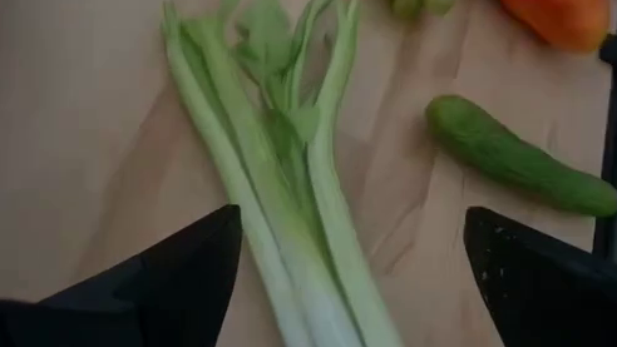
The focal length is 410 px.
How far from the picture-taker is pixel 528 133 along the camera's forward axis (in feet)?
1.021

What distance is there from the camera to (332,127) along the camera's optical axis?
0.232 meters

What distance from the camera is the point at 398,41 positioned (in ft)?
0.959

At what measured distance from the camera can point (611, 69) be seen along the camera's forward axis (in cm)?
35.1

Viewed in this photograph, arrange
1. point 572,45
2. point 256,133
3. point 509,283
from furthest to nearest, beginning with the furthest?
1. point 572,45
2. point 256,133
3. point 509,283

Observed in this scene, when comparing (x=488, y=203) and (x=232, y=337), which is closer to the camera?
(x=232, y=337)

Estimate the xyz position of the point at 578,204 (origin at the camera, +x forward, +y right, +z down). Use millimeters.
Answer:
(286, 196, 23)

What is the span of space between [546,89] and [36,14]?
1.190 feet

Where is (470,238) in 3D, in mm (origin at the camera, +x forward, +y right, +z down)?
(106, 43, 17)

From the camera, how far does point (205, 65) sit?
0.236 m

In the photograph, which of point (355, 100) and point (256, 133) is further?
point (355, 100)

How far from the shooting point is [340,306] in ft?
0.686

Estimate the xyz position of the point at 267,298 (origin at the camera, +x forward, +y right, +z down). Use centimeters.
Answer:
(23.7, -2.3, 7.2)

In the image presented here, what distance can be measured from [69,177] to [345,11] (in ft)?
0.616

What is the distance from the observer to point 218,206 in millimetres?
238

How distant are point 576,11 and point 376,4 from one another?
5.86 inches

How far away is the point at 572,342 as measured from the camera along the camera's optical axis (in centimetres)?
7.0

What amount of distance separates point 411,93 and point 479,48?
0.078 meters

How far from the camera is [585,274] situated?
2.66 inches

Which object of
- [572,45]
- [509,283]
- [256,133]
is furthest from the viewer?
[572,45]

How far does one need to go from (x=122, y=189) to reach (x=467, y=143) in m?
0.211

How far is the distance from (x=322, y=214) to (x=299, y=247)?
21 millimetres

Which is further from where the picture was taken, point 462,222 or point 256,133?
point 462,222
